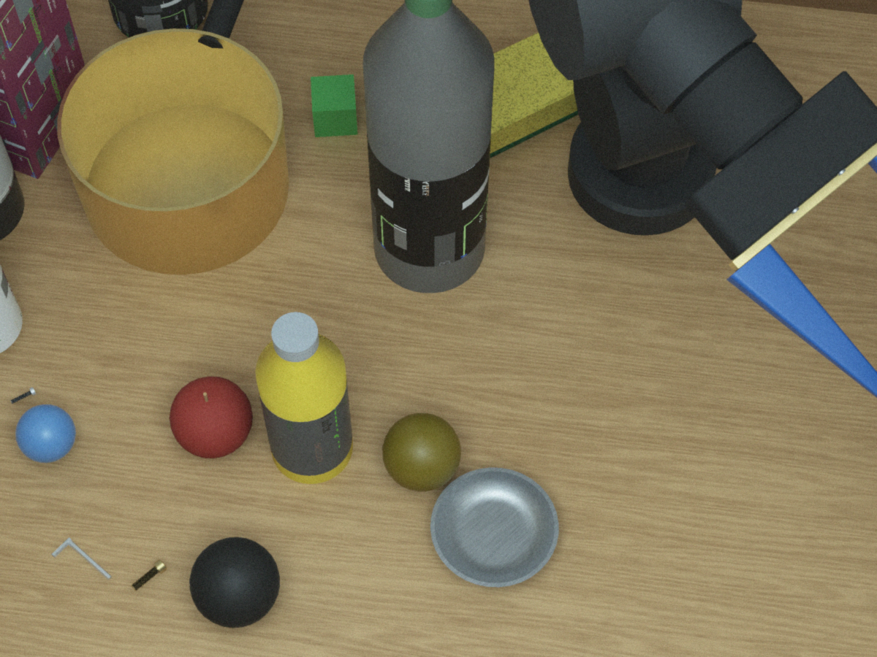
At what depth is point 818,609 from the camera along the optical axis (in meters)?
1.163

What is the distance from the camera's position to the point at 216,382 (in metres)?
1.192

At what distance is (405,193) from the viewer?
1.170m

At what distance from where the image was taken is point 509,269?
129.7 centimetres

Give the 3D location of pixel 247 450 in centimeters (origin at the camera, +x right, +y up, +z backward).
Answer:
(-14.1, -9.0, -122.1)

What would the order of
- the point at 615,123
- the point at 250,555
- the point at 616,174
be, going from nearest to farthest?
1. the point at 250,555
2. the point at 615,123
3. the point at 616,174

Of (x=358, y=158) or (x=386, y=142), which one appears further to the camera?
(x=358, y=158)

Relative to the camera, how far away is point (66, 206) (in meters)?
1.325

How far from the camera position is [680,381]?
125.0 centimetres

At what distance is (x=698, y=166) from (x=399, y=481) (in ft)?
1.164

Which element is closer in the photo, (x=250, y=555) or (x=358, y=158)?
(x=250, y=555)

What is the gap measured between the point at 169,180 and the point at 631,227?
37.1 centimetres

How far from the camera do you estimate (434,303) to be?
128.2 centimetres

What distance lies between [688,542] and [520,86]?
0.397 m

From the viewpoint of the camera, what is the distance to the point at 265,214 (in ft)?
4.215

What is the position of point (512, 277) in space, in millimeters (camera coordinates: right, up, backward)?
(58, 40, -1294)

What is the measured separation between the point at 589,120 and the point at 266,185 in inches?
9.85
